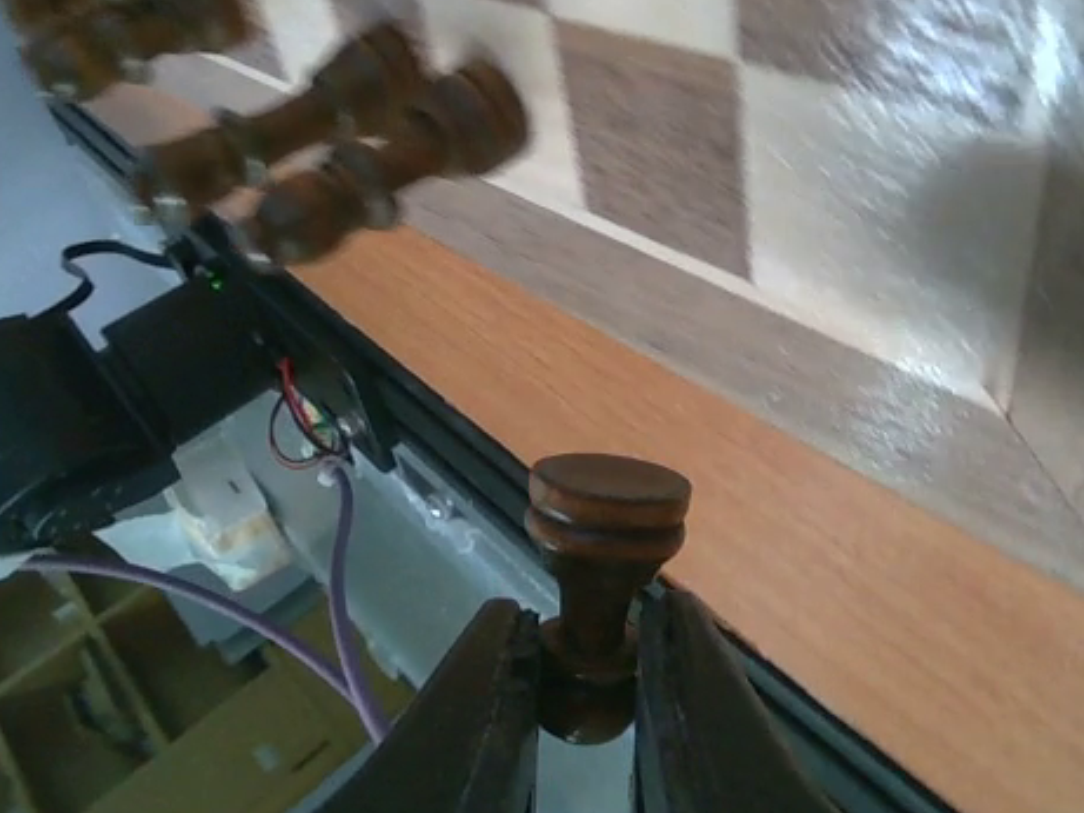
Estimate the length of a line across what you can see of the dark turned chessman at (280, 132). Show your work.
Actual size ≈ 4.7 cm
Edge pixels: (147, 205), (418, 58)
Size in pixels = √((418 - 147)² + (205 - 58)²) = 308 px
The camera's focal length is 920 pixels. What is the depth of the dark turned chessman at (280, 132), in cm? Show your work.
Distance = focal length · actual size / size in pixels = 920 · 4.7 / 308 = 14.0 cm
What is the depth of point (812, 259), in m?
0.105
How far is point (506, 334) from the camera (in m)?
0.242
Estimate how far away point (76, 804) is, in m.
2.619
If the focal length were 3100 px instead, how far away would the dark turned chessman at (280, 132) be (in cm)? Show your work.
Distance = focal length · actual size / size in pixels = 3100 · 4.7 / 308 = 47.3 cm
